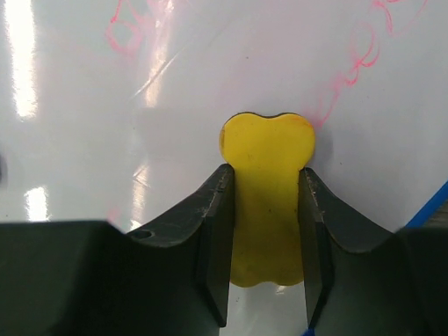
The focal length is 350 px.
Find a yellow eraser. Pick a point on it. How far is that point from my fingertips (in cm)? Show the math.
Where the fingertips would meet: pixel (268, 178), depth: about 14.9 cm
Yellow eraser: pixel (266, 149), depth: about 13.3 cm
Forward = object depth - fingertip depth = 13.3 - 14.9 = -1.6 cm
Right of the fingertips: about 0.0 cm
Down from the fingertips: about -1.3 cm
Distance = sqrt(forward^2 + right^2 + down^2) = sqrt((-1.6)^2 + 0.0^2 + (-1.3)^2) = 2.1 cm
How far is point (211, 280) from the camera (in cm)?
7.8
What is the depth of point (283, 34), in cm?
15.2
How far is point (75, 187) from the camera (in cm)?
15.8
